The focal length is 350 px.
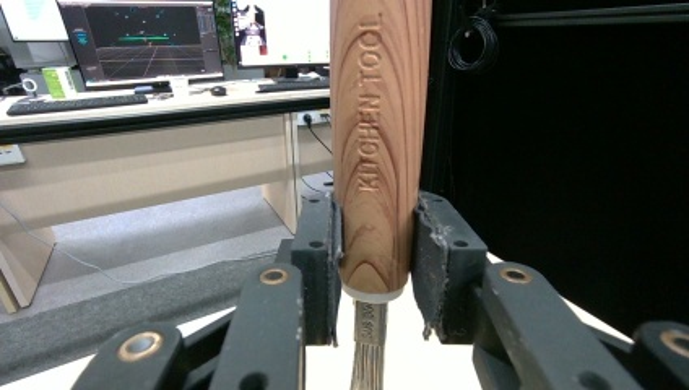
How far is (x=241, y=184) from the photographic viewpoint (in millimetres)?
1656

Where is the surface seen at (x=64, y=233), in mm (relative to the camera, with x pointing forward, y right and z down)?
(1864, -1495, 201)

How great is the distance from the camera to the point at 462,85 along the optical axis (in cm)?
138.8

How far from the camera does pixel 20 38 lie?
3.05 meters

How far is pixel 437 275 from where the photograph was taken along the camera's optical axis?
3.26 inches

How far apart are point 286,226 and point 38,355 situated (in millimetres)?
1131

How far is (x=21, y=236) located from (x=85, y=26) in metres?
0.91

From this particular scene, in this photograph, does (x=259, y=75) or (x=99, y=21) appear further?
(x=259, y=75)

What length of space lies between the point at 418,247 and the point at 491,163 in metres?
1.37

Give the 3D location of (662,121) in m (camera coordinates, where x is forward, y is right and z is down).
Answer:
(0.881, 0.799, -0.187)

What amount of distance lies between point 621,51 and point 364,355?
1.18 m

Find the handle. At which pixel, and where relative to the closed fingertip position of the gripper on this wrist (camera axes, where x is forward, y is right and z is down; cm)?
(379, 147), offset (-2.2, -0.1, -2.0)

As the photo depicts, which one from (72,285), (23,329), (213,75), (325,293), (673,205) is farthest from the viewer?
(213,75)

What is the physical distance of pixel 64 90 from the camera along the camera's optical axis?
152.9 cm

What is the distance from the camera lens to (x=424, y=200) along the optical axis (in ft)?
0.37

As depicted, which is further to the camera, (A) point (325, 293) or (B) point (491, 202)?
(B) point (491, 202)

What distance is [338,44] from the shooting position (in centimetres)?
9.1

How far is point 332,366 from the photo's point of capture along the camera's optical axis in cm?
41.9
